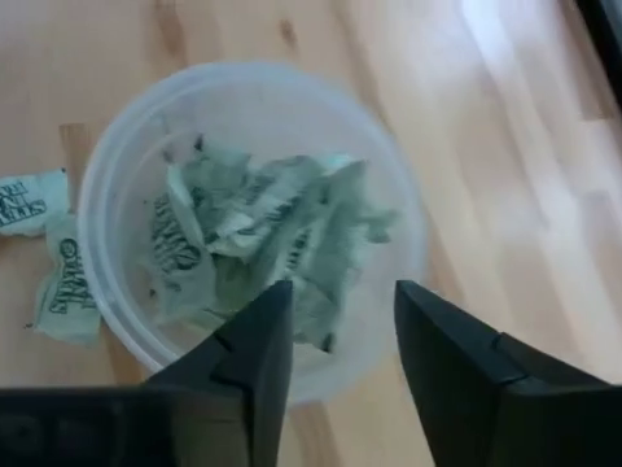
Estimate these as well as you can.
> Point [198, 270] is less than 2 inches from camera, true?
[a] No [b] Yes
[a] No
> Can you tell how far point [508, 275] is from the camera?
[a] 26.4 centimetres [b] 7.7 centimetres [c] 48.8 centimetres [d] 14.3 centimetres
[a] 26.4 centimetres
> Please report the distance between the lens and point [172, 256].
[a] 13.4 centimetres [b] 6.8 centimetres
[a] 13.4 centimetres
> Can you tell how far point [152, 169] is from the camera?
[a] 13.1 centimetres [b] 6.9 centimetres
[a] 13.1 centimetres
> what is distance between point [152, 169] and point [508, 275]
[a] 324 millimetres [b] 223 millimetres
[b] 223 millimetres
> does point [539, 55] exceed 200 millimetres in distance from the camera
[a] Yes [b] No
[a] Yes
